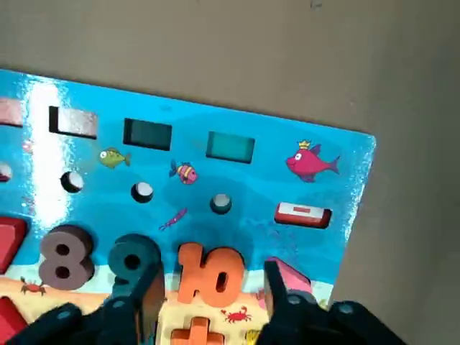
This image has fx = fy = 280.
[request] Would the left-right distance between the printed fish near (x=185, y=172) and the red block near (x=13, y=228) start shrinking if the printed fish rolled toward the right of the picture?
[reply] no
[request] After a horizontal mirror of the image, is the red block near (x=13, y=228) found to the left or right of the printed fish?
[reply] right
[request] If a banner gradually covered the image from the bottom up, which of the red block near (x=13, y=228) or the printed fish would be hidden first?
[reply] the red block
